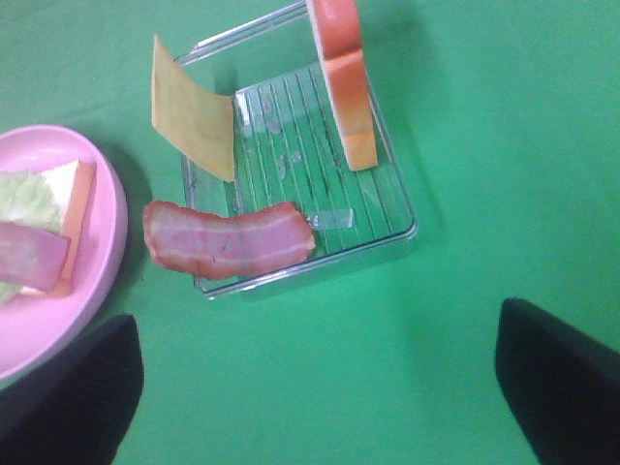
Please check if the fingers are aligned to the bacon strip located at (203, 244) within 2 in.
No.
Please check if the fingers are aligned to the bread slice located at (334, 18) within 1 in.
No.
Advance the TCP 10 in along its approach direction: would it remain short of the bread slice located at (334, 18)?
No.
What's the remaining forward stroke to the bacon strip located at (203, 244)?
6.6 in.
